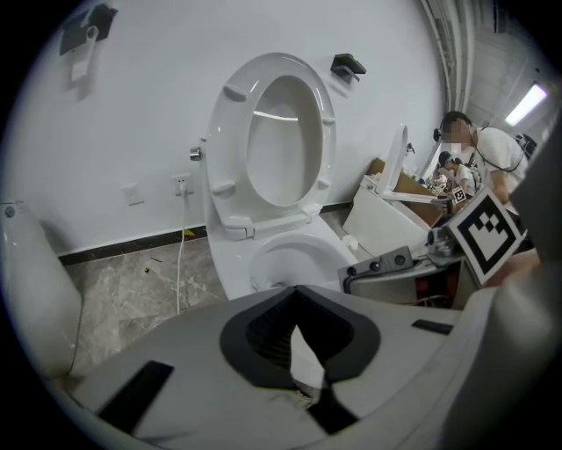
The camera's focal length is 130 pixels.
Can you tell how far pixel (342, 119) is from the camera? [millimeters] Answer: 670 mm.
Which of these two is further from the camera: pixel (279, 119), pixel (364, 138)? Answer: Pixel (364, 138).
Which is closer to the camera if you compare pixel (344, 190) and pixel (261, 250)? Answer: Pixel (261, 250).
